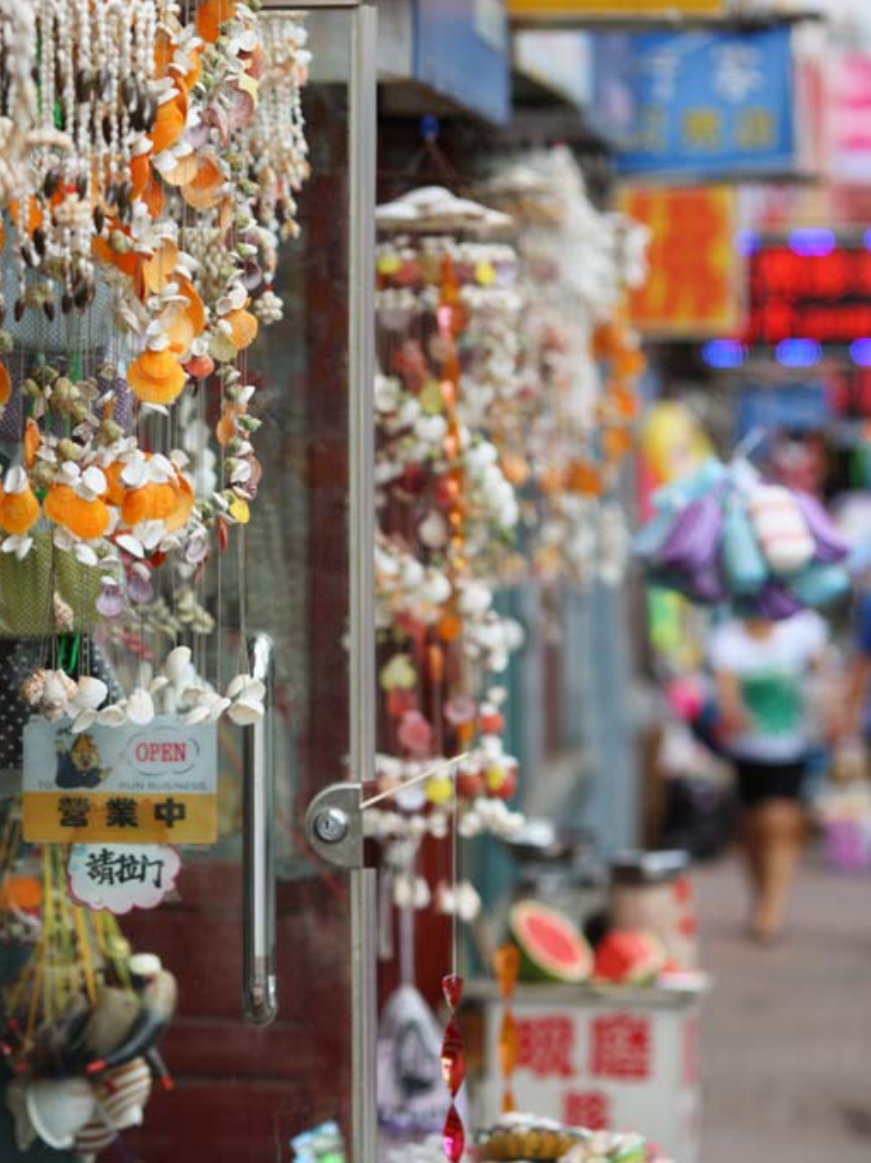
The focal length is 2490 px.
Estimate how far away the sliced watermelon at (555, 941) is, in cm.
622.1
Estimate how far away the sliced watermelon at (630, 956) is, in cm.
624.6
